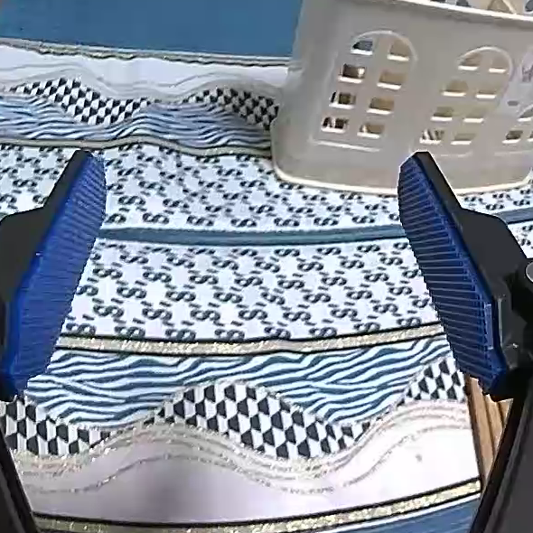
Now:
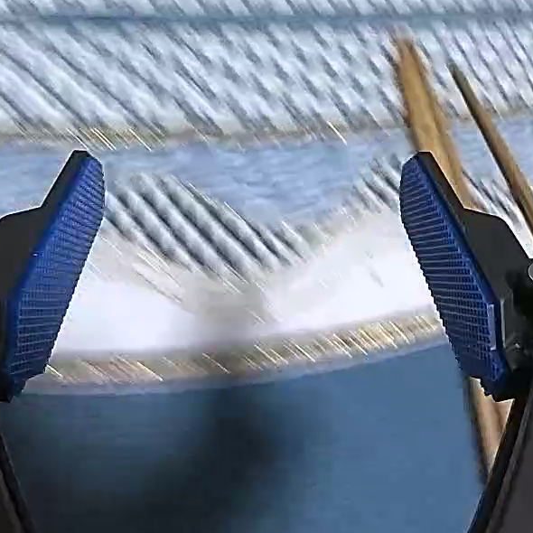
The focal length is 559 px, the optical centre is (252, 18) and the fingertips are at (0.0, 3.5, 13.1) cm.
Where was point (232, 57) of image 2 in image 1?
[305, 273]
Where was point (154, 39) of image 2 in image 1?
[236, 255]
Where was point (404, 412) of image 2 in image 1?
out of view
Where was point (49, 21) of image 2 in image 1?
[137, 233]
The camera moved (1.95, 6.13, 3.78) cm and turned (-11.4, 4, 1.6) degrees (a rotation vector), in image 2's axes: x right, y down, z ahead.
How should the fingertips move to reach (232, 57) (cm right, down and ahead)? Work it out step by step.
In image 1: (305, 273)
Lens distortion: too large to triangulate
Estimated depth ~ 27.4 cm
Right of the camera = (x - centre x) * depth / focal length = (232 - 252) * 27.4 / 559 = -1.0 cm
Down from the camera = (y - centre y) * depth / focal length = (57 - 18) * 27.4 / 559 = 1.9 cm
From the fingertips = (right, down, depth) - fingertips = (-1.0, 1.9, 27.4) - (0.0, 3.5, 13.1) = (-1.0, -1.6, 14.3) cm
Between the fingers? no
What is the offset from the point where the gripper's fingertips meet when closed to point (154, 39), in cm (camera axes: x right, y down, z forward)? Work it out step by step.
In image 1: (236, 255)
Lens distortion: too large to triangulate
Estimated depth ~ 27.1 cm
Right of the camera = (x - centre x) * depth / focal length = (154 - 252) * 27.1 / 559 = -4.8 cm
Down from the camera = (y - centre y) * depth / focal length = (39 - 18) * 27.1 / 559 = 1.0 cm
From the fingertips = (right, down, depth) - fingertips = (-4.8, 1.0, 27.1) - (0.0, 3.5, 13.1) = (-4.8, -2.5, 14.0) cm
Between the fingers? no
